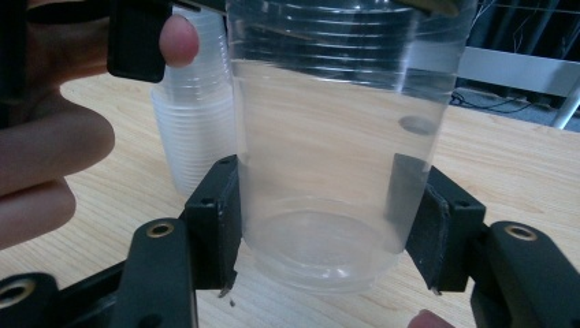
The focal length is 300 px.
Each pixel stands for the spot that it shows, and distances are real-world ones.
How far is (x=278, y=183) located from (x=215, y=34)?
168mm

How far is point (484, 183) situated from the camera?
0.971ft

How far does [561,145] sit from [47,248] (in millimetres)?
535

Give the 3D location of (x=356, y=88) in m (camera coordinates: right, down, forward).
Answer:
(0.014, -0.016, 0.064)

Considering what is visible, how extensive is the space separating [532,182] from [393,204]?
0.311m

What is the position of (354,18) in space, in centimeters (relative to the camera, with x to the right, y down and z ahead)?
(1.3, -2.8, 5.8)

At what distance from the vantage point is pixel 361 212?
0.254 feet

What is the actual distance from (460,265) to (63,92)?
1.784 feet

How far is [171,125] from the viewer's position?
0.225 m

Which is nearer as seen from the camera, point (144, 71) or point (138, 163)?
point (144, 71)

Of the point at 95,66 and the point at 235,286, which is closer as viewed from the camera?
the point at 95,66

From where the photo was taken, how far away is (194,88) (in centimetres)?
20.8

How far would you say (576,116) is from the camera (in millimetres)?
1738

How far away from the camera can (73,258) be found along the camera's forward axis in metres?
0.216

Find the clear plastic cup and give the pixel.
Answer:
[335, 170]

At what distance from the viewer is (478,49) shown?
54.91 inches

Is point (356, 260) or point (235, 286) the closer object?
point (356, 260)

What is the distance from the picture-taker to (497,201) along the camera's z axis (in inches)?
10.88
